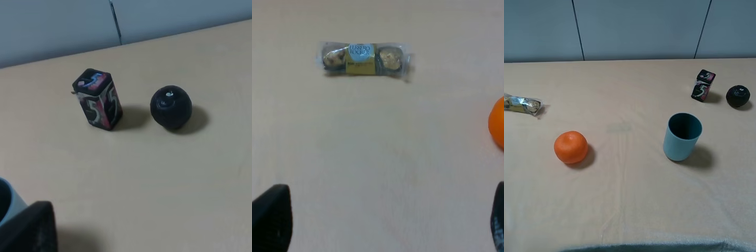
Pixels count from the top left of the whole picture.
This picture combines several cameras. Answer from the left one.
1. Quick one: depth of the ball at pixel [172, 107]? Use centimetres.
The camera is separated from the ball at pixel [172, 107] by 46.6 cm.
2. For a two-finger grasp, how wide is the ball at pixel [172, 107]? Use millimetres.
The physical width of the ball at pixel [172, 107] comes out to 60 mm.
